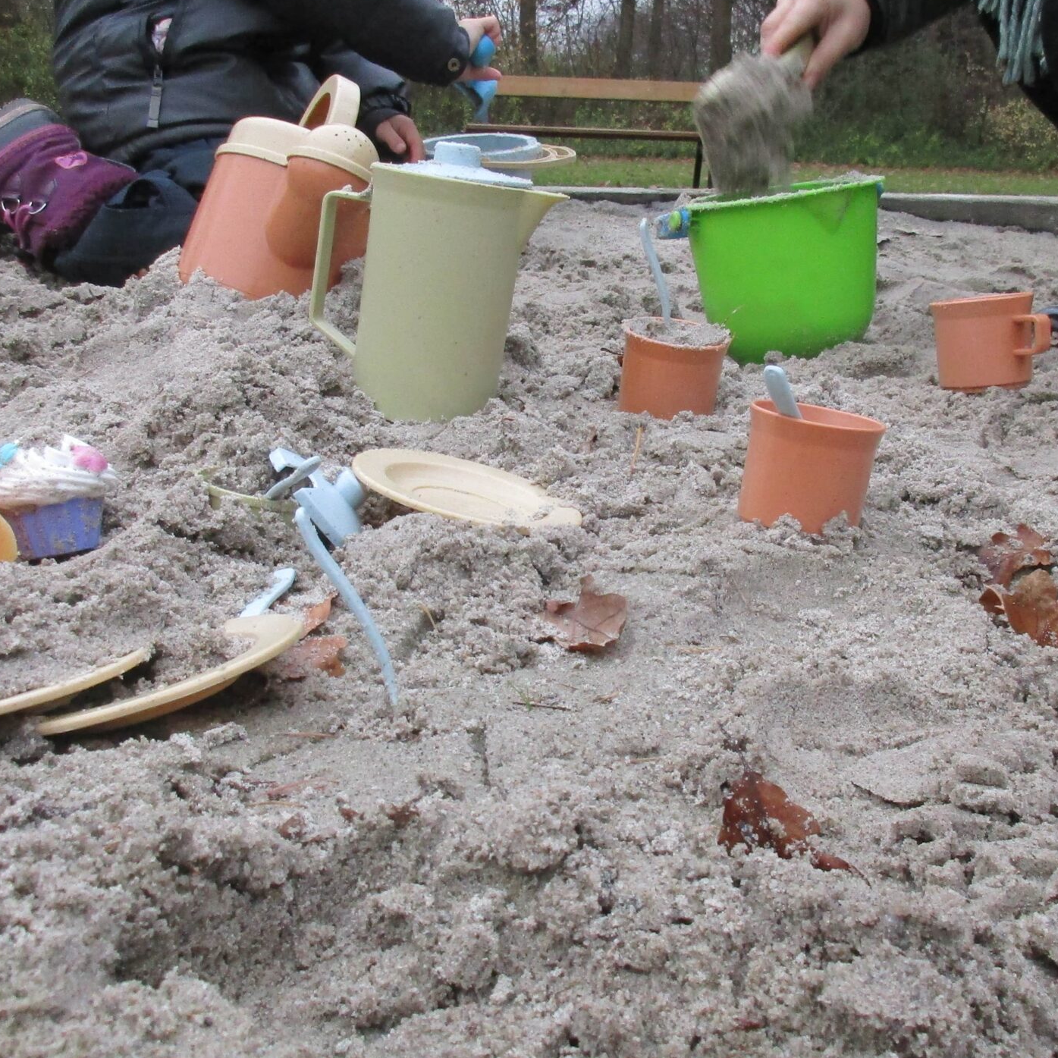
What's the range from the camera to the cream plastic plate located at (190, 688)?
~53.2 cm

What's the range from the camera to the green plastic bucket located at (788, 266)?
~103.3 cm

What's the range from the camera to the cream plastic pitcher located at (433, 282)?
~83.3 cm

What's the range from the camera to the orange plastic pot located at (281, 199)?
~92.5 cm

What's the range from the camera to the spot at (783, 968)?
~45.2 cm

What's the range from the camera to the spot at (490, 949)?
~45.6 cm

